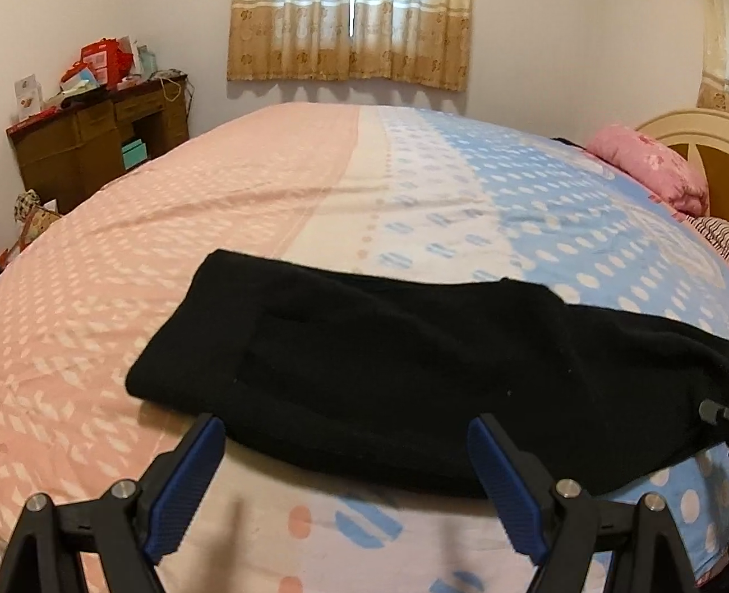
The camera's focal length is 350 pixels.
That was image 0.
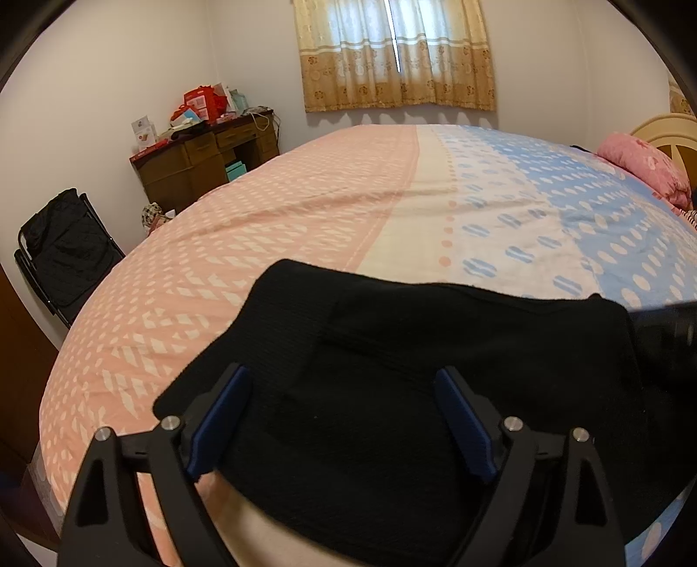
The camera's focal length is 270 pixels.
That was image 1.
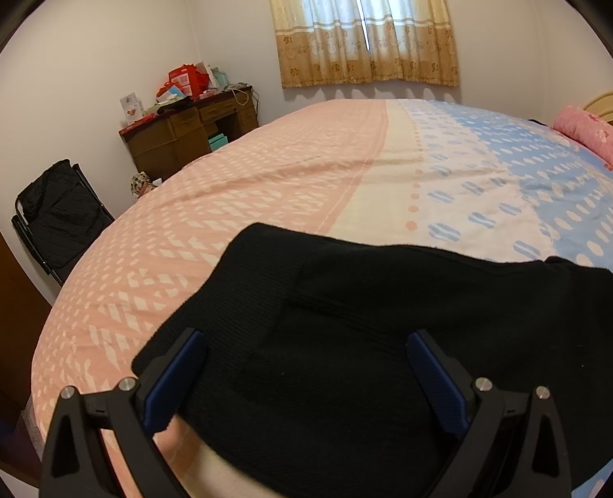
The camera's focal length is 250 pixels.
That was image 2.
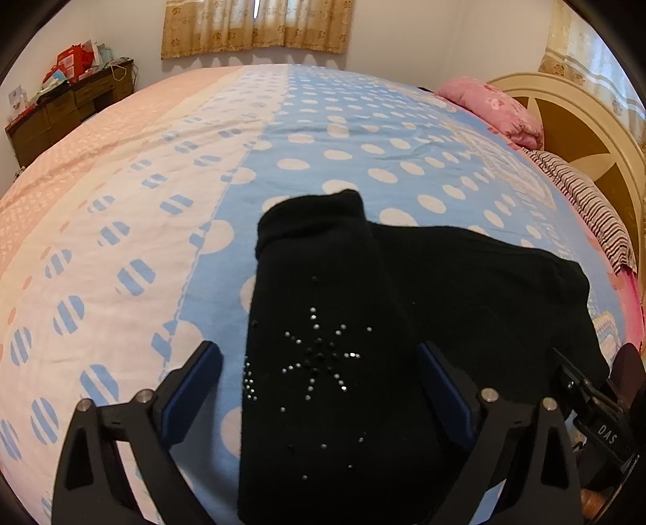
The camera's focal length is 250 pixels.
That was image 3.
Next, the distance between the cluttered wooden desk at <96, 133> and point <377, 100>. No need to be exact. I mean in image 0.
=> 1722mm
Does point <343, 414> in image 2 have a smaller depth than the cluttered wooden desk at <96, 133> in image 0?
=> Yes
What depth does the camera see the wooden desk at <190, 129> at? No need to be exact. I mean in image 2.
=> 1475mm
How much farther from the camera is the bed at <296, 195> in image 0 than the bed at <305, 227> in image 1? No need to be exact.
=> 138mm
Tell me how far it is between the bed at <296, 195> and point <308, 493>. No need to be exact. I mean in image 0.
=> 355mm
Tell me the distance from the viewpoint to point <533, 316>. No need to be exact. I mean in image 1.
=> 128mm
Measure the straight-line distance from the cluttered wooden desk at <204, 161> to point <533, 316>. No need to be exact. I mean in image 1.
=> 1845mm
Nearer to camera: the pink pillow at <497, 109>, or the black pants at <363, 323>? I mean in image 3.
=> The black pants
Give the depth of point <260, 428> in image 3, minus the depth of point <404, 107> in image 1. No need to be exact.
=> -1631mm
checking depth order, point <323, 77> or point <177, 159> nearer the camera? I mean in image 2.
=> Point <177, 159>
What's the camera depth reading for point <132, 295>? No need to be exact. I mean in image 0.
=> 220mm
